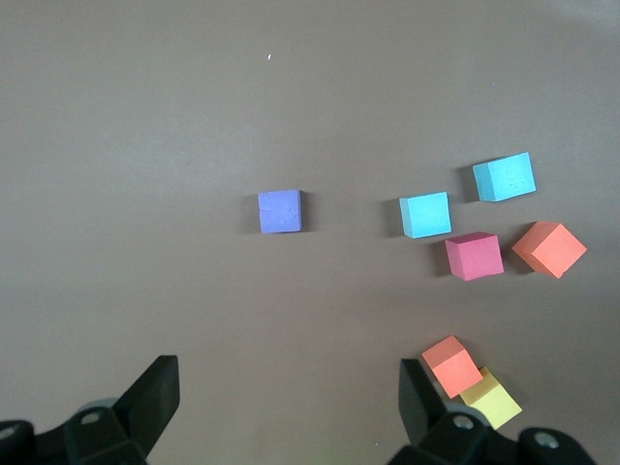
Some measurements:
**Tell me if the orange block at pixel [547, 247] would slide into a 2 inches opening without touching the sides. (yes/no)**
no

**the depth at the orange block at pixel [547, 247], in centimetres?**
56.6 centimetres

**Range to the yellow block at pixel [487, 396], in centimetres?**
59.1 centimetres

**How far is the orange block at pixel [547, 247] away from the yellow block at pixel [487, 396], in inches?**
9.9 inches

